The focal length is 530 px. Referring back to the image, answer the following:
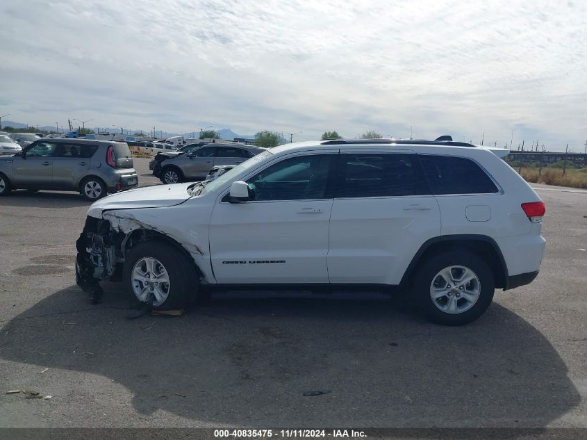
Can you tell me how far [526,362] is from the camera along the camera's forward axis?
15.5 ft

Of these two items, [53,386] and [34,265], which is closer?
[53,386]

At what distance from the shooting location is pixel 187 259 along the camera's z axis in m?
5.50

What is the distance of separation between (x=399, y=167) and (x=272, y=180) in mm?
1344

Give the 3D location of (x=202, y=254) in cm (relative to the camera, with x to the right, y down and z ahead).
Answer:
(-94, 36, 545)

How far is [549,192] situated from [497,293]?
66.3 feet

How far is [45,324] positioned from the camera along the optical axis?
5.28 meters

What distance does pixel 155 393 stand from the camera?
13.2 ft

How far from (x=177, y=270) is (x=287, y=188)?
1419mm

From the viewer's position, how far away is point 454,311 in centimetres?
550

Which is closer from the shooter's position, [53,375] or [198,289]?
[53,375]

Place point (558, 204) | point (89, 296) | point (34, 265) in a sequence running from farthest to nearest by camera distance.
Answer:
point (558, 204), point (34, 265), point (89, 296)

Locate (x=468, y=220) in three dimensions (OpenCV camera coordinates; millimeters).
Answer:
(1789, 7, 5391)

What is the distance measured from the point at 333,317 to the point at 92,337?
2.47m

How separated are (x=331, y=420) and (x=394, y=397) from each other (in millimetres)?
614

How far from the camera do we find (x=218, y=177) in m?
6.20

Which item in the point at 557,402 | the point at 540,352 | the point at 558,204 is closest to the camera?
the point at 557,402

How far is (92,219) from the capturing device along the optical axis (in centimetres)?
591

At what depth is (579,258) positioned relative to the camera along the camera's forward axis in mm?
8906

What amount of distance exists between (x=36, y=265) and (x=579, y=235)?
10433 millimetres

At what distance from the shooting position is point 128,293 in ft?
18.6

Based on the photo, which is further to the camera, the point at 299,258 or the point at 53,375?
the point at 299,258

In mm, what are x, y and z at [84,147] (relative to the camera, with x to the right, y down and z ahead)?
(-5766, -2011, 14547)
